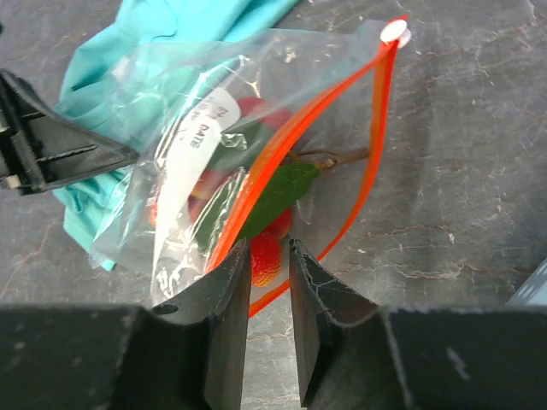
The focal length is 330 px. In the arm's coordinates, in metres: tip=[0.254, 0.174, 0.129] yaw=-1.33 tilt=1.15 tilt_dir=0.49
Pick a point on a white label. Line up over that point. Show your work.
White label: pixel (217, 113)
Going straight down, the gripper lands at: (343, 255)
Error right in the image: about -0.035 m
Error up in the image: about 0.074 m
Image right, in the arm's axes = (cos(yaw), sin(yaw)) = (cos(-1.33), sin(-1.33)) = (0.238, -0.971)
Image up, in the arm's axes = (-sin(yaw), cos(yaw)) = (0.971, 0.238)
Move = error right * image right + error up * image up = -0.035 * (0.238, -0.971) + 0.074 * (0.971, 0.238) = (0.064, 0.052) m
Target = tip + move = (0.254, 0.174) + (0.064, 0.052) = (0.318, 0.226) m
Length of the move = sqrt(0.064^2 + 0.052^2) = 0.082 m
Lined up before moving (within 0.02 m)? 0.082 >= 0.02, so no
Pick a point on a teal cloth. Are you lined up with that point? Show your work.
Teal cloth: pixel (143, 21)
Going straight down, the gripper lands at: (343, 255)
Error right in the image: about -0.192 m
Error up in the image: about 0.246 m
Image right, in the arm's axes = (cos(yaw), sin(yaw)) = (cos(-1.33), sin(-1.33)) = (0.238, -0.971)
Image up, in the arm's axes = (-sin(yaw), cos(yaw)) = (0.971, 0.238)
Move = error right * image right + error up * image up = -0.192 * (0.238, -0.971) + 0.246 * (0.971, 0.238) = (0.193, 0.245) m
Target = tip + move = (0.254, 0.174) + (0.193, 0.245) = (0.447, 0.419) m
Length of the move = sqrt(0.193^2 + 0.245^2) = 0.312 m
Lined up (within 0.02 m)? 0.312 >= 0.02, so no
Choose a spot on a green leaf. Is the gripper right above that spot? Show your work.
Green leaf: pixel (289, 184)
Going straight down, the gripper lands at: (343, 255)
Error right in the image: about -0.022 m
Error up in the image: about 0.046 m
Image right, in the arm's axes = (cos(yaw), sin(yaw)) = (cos(-1.33), sin(-1.33)) = (0.238, -0.971)
Image up, in the arm's axes = (-sin(yaw), cos(yaw)) = (0.971, 0.238)
Move = error right * image right + error up * image up = -0.022 * (0.238, -0.971) + 0.046 * (0.971, 0.238) = (0.039, 0.032) m
Target = tip + move = (0.254, 0.174) + (0.039, 0.032) = (0.293, 0.206) m
Length of the move = sqrt(0.039^2 + 0.032^2) = 0.050 m
Lined up (within 0.02 m)? 0.050 >= 0.02, so no
